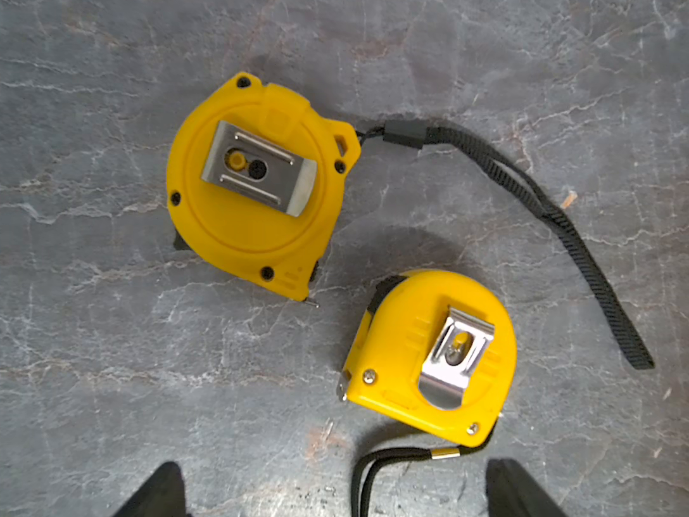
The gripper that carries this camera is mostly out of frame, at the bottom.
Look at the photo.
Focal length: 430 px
**How much do the fingers need to go left or right to get in line with the small tape measure at [429, 357]?**
Right: 34 mm

**Shift the hand to face the round tape measure at [256, 183]: how much over and up or down?**
Left: 24 mm, then up: 44 mm

